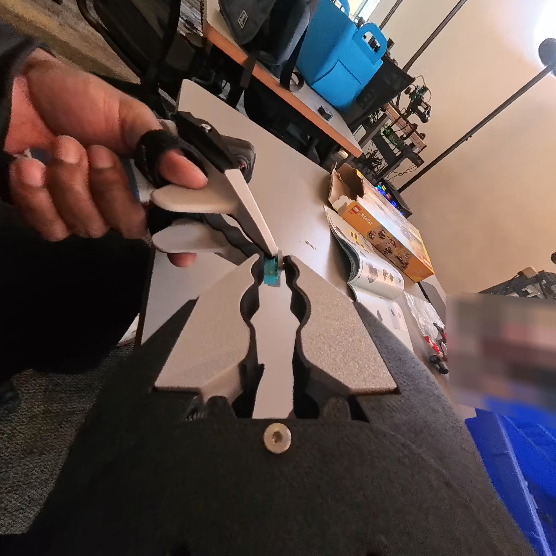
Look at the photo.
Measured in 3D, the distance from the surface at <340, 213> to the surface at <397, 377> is 18.3 inches.
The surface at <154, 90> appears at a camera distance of 43.6 inches.
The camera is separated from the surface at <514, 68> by 92.1 inches.
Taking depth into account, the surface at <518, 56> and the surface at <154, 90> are 137.4 inches apart.
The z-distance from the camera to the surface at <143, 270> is 13.5 inches.
